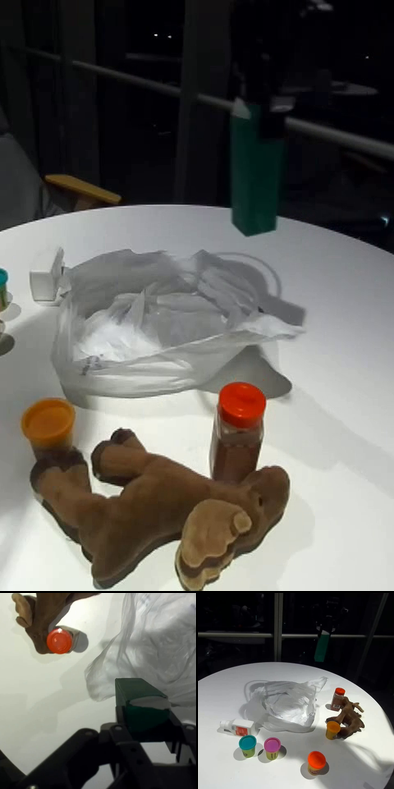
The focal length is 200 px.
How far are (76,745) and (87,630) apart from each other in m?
0.382

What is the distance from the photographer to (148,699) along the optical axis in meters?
0.151

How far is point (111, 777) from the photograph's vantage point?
60.0 centimetres

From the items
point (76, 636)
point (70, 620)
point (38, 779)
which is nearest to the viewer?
point (38, 779)

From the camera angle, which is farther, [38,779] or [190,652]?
[190,652]

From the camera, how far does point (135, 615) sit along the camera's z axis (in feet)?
1.393

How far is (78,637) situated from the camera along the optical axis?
1.503 feet

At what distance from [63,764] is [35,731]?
1.604 ft

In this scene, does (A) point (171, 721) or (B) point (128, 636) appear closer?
(A) point (171, 721)

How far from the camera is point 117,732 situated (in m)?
0.122

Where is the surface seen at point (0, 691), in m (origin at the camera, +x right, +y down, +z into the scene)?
(-0.244, 0.001, 0.512)

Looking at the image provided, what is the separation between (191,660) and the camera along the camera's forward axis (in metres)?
0.460

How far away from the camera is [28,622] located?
0.397 m

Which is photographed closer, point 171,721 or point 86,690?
point 171,721

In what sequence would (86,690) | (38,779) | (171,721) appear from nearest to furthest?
(38,779), (171,721), (86,690)

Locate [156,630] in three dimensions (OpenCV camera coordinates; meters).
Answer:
(0.130, -0.135, 0.440)

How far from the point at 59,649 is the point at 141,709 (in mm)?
254

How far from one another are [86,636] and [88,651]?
0.111ft

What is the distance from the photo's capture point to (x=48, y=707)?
523 millimetres

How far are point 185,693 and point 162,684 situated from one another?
56mm

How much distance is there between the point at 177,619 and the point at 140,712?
1.194ft

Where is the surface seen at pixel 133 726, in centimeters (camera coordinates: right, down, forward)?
(2.6, 2.6, 14.4)

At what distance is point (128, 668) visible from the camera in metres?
0.399
